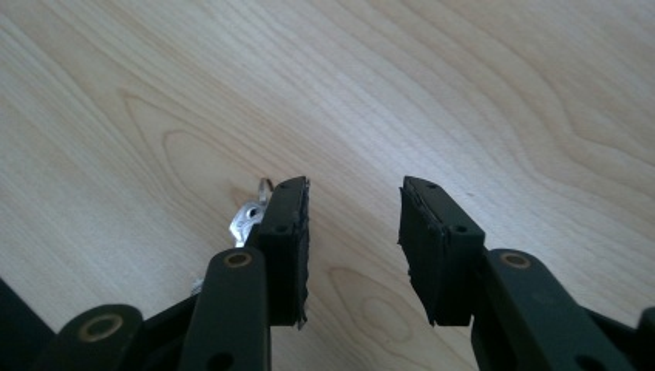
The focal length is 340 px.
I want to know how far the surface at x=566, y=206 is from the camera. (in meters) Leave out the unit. 0.149
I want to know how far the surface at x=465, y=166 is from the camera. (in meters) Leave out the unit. 0.152
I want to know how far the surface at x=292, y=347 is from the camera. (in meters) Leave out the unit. 0.147
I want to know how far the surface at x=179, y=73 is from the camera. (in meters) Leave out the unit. 0.160
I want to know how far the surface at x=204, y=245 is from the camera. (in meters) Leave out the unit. 0.152
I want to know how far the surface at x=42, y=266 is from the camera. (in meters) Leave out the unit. 0.154
